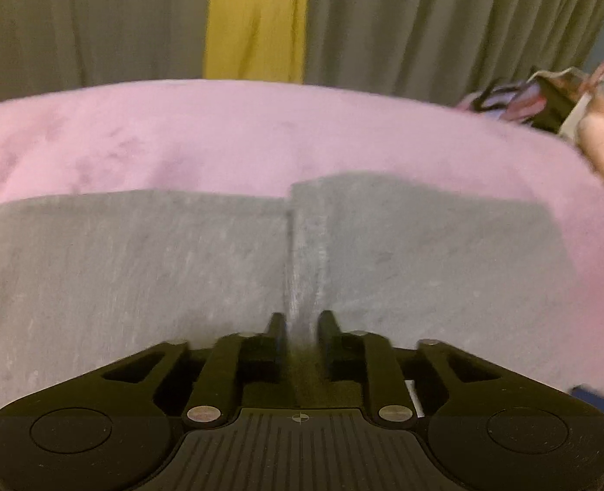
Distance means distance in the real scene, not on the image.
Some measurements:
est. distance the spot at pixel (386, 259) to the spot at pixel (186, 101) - 11.0in
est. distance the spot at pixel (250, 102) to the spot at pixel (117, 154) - 6.2in
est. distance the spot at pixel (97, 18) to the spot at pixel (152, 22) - 7.5in
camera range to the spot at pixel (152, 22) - 29.2in
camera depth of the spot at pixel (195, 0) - 28.5in
